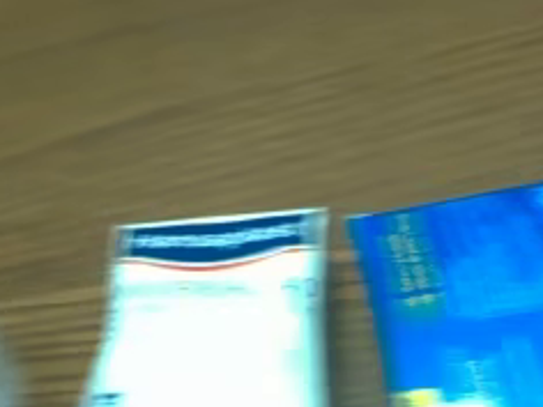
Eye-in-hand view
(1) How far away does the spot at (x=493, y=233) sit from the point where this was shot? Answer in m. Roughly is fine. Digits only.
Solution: 0.26
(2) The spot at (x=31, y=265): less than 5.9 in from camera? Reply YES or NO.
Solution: NO.
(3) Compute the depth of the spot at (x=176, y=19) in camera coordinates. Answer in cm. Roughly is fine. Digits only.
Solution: 47
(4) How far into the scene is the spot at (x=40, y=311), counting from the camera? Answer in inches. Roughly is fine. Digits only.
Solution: 13
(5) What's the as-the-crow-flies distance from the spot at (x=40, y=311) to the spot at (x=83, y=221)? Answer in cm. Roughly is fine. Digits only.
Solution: 5
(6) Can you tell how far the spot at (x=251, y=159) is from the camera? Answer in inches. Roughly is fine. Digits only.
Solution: 14
